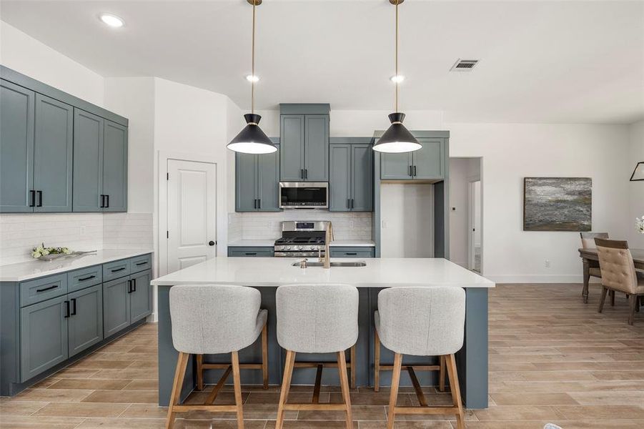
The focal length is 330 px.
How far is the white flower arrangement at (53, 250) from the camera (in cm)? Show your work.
Edge pixels: (30, 253), (71, 250)
Physical span ≈ 37.6 cm
Span in the image = sqrt((71 - 30)^2 + (253 - 250)^2) = 41 px
Depth = focal length * physical span / span in the image = 330 * 37.6 / 41 = 302.6 cm
